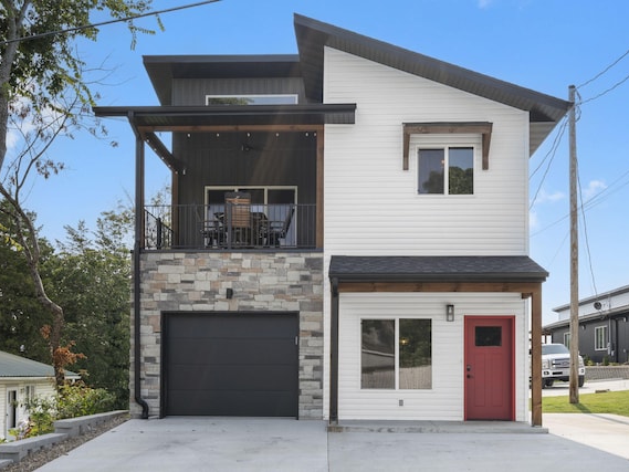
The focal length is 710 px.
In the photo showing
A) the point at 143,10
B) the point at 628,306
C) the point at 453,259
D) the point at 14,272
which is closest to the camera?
the point at 453,259

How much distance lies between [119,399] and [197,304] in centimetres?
1801

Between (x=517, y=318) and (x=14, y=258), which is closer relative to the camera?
(x=517, y=318)

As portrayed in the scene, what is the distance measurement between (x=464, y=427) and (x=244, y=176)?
24.7 feet

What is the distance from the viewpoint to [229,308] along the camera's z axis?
1374cm

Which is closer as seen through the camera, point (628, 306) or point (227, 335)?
point (227, 335)

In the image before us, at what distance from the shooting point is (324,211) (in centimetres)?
1381

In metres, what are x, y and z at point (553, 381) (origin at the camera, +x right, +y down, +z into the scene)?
(9.08, 5.55, 26.93)

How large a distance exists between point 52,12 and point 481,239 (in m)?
10.5

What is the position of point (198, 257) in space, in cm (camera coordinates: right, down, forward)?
(-225, 41, 1381)

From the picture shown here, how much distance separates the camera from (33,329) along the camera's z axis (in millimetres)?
39043

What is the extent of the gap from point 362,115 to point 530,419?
666 centimetres

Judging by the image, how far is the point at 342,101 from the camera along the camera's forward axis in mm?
13876

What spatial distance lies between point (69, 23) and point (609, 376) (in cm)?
2468

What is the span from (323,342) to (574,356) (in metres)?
8.61

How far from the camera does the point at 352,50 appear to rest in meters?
13.8

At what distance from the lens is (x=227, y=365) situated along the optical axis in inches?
549

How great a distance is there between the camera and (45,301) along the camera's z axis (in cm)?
1699

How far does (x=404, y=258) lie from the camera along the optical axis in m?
13.5

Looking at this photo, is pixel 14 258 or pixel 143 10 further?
pixel 14 258

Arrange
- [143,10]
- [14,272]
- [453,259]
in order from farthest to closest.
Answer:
1. [14,272]
2. [143,10]
3. [453,259]

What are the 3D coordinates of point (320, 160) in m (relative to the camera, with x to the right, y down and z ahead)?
(0.11, -1.47, 13.90)

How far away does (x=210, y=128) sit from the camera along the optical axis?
46.2 feet
